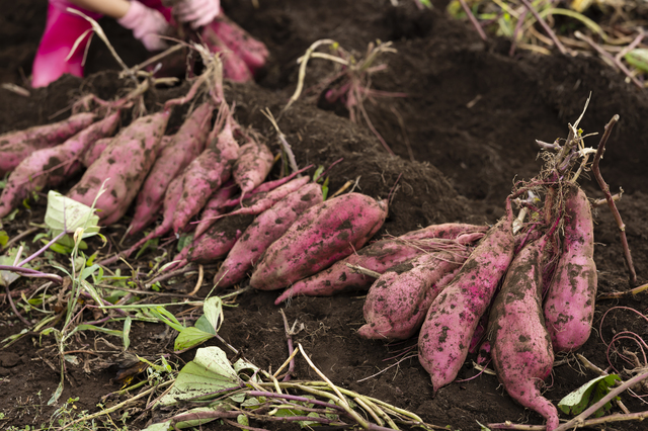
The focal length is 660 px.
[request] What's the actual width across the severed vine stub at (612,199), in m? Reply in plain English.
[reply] In reality, the severed vine stub at (612,199) is 0.007 m wide.
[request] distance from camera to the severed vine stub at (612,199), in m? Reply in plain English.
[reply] Measured from the camera, the severed vine stub at (612,199) is 0.623 m away.
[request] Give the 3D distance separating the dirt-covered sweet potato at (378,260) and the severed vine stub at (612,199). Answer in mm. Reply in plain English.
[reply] Measured in 3D, the distance from the dirt-covered sweet potato at (378,260) to the severed vine stub at (612,199) is 236 mm.
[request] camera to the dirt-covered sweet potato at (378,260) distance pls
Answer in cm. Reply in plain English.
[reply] From where the picture was taken, the dirt-covered sweet potato at (378,260) is about 70.0 cm away.
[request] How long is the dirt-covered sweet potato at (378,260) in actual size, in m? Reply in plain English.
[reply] The estimate for the length of the dirt-covered sweet potato at (378,260) is 0.232 m.
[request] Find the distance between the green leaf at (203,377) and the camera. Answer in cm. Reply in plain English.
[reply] Seen from the camera, the green leaf at (203,377) lies at a depth of 59.4 cm.
